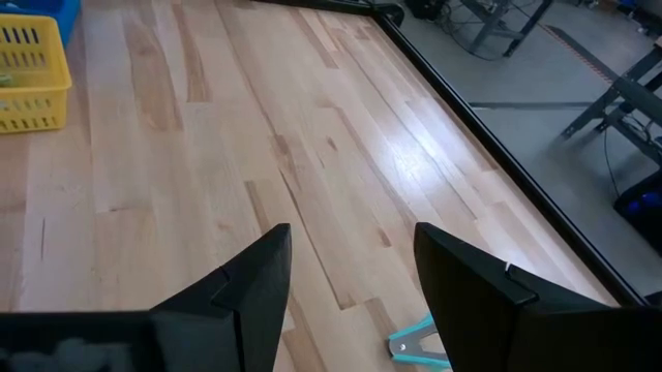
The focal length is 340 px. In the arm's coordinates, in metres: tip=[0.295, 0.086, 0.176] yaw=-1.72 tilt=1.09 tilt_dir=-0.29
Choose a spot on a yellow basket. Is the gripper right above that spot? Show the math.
Yellow basket: at (33, 61)
Where the gripper would land: below the image
Gap right in the image ≈ -0.285 m
Gap up in the image ≈ 0.266 m
Image right, in the arm's axes = (cos(yaw), sin(yaw)) = (cos(-1.72), sin(-1.72)) = (-0.149, -0.989)
Image up, in the arm's axes = (-sin(yaw), cos(yaw)) = (0.989, -0.149)
Move = gap right × image right + gap up × image up = -0.285 × (-0.149, -0.989) + 0.266 × (0.989, -0.149) = (0.306, 0.242) m
New position = tip + move = (0.295, 0.086) + (0.306, 0.242) = (0.601, 0.328) m
Distance to move = √(0.306² + 0.242²) = 0.390 m
Lined up (within 0.02 m)? 0.390 ≥ 0.02, so no
